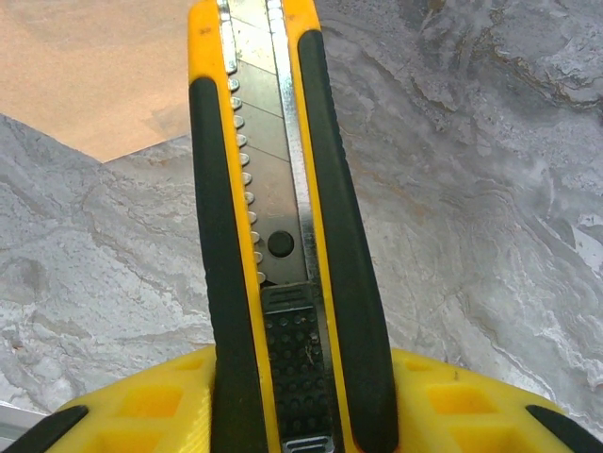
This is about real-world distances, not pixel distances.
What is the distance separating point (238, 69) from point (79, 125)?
0.462 feet

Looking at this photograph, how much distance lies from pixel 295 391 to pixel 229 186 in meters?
0.04

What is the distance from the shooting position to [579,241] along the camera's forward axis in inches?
10.71

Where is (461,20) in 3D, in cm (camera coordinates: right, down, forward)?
(11.9, -15.6, 27.5)

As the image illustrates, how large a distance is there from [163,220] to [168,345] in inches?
3.17

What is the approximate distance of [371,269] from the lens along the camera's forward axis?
0.08 meters

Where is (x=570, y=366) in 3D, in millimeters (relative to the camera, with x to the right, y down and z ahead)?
(194, 101, 264)

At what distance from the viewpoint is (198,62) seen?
0.08 m

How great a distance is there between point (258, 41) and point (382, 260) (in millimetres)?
195

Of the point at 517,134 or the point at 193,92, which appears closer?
the point at 193,92

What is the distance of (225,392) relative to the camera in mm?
72

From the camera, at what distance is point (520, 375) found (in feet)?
0.85

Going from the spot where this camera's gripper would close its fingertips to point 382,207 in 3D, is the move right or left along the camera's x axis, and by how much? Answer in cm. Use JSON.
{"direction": "right", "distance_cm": 5.5}

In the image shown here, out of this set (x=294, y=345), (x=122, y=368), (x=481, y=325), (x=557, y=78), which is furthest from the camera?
(x=557, y=78)

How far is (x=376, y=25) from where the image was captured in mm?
267

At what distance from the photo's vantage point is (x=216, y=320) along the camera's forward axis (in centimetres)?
7.3

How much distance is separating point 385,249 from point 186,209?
138 mm

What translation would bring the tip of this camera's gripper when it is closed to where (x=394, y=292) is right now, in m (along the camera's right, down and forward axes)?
(0.062, 0.009, 0.160)

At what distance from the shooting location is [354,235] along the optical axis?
75 mm

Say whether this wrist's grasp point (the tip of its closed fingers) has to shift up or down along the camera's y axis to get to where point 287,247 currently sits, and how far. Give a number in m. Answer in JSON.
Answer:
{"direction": "up", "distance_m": 0.031}

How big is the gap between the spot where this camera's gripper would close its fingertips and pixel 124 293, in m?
0.18

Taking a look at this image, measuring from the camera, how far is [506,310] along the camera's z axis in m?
0.26

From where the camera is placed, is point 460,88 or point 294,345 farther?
point 460,88

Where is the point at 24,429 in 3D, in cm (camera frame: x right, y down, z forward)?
(-17.2, 12.5, 22.6)

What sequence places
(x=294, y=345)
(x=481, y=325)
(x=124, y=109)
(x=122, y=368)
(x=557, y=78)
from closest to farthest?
(x=294, y=345) → (x=124, y=109) → (x=122, y=368) → (x=481, y=325) → (x=557, y=78)

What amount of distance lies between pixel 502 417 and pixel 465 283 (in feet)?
0.69

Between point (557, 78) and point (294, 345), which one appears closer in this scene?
point (294, 345)
